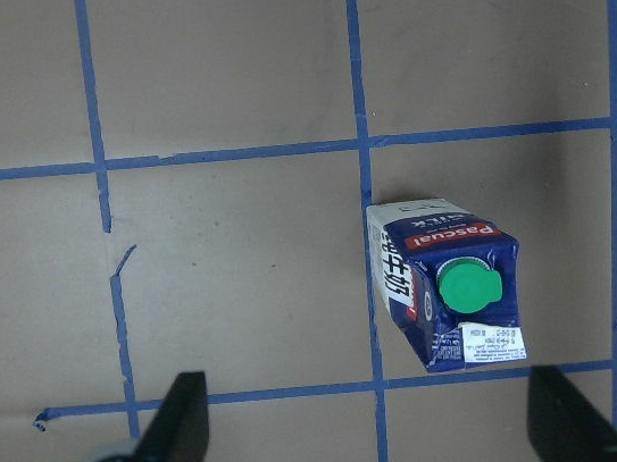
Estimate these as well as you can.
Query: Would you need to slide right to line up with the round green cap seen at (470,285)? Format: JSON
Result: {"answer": true}
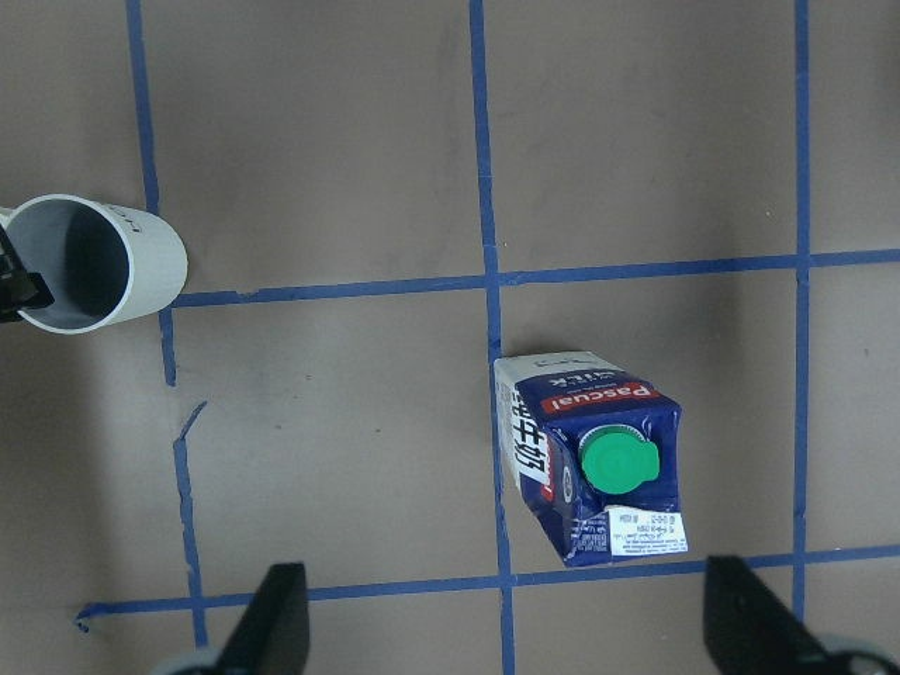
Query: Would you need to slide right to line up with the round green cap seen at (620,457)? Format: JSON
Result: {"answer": true}
